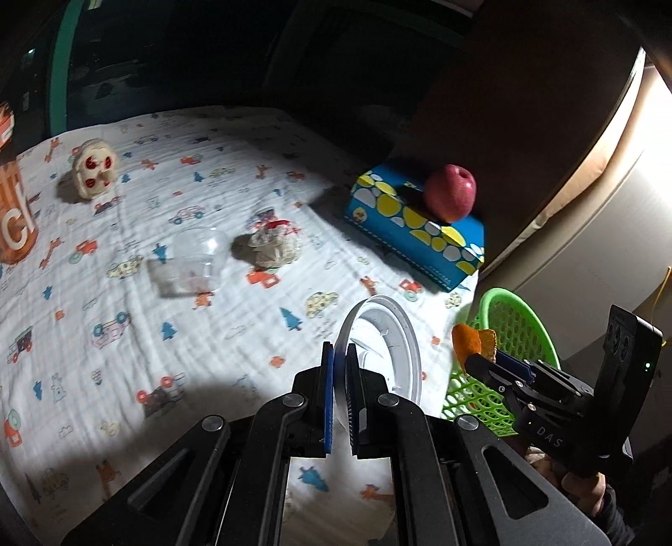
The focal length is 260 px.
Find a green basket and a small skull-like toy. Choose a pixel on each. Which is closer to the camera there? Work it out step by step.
Green basket: at (502, 311), depth ≈ 41.7 cm
Small skull-like toy: at (276, 241), depth ≈ 27.6 cm
Compare the depths: 27.6 < 41.7
Answer: small skull-like toy
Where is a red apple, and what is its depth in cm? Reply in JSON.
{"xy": [449, 194], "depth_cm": 31.5}
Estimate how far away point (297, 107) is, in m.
0.652
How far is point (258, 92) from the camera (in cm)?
58.7
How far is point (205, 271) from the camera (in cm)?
22.7
